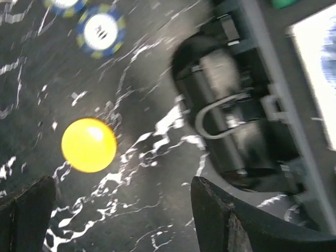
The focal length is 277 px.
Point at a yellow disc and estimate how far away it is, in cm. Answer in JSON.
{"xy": [88, 145], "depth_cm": 25.2}
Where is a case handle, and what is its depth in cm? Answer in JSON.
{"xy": [227, 131], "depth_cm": 21.9}
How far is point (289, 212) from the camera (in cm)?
26.2
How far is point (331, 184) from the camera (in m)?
0.20
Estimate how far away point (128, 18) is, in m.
0.23
